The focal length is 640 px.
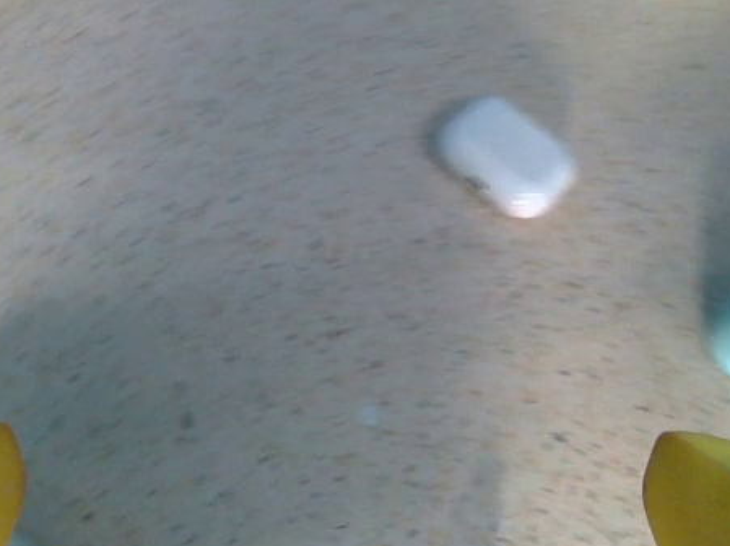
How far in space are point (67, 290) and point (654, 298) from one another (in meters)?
0.242

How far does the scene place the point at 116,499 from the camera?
0.201 m

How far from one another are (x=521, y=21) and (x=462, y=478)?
9.82 inches

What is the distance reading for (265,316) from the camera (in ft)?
0.788

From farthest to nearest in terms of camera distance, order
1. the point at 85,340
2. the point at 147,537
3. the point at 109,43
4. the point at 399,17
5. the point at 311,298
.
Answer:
the point at 399,17
the point at 109,43
the point at 311,298
the point at 85,340
the point at 147,537

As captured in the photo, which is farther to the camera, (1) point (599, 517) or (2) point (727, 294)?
(2) point (727, 294)

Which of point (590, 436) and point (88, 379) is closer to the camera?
point (88, 379)

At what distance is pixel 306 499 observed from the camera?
215 millimetres

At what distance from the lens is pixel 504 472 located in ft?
0.769

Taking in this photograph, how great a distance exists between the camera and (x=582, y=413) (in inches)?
9.89

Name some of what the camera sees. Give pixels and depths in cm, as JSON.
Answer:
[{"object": "white case", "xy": [506, 156], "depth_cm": 27.5}]

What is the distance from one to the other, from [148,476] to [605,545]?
6.23 inches

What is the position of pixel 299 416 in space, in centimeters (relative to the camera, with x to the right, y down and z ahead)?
(-2.3, 5.1, 22.6)

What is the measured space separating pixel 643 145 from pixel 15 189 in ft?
0.963

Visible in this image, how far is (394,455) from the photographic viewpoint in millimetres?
228

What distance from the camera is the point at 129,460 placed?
0.207m

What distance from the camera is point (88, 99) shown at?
266mm

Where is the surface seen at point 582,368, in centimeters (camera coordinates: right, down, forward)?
(8.6, 3.7, 26.0)
